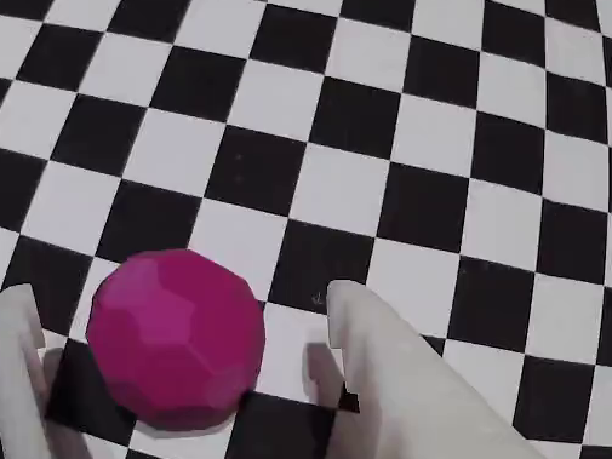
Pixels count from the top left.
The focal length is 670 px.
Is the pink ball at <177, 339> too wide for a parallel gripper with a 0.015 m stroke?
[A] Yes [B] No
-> [A]
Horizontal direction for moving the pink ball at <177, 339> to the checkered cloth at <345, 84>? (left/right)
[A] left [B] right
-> [B]
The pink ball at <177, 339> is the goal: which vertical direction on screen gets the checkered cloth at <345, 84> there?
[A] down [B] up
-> [A]
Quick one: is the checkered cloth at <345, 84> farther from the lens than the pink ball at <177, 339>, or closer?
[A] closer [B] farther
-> [B]
